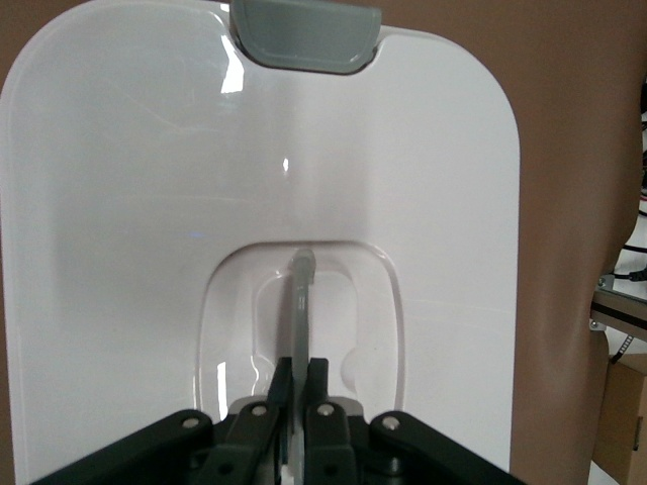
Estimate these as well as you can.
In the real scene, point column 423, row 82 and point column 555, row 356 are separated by 19.8 inches, point to point.
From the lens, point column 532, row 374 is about 21.3 inches away.
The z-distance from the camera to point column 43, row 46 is 5.9 inches.
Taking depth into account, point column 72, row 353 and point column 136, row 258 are 1.8 inches apart.
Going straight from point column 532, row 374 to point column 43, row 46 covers 24.0 inches.
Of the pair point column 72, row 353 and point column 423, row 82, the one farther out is point column 423, row 82.
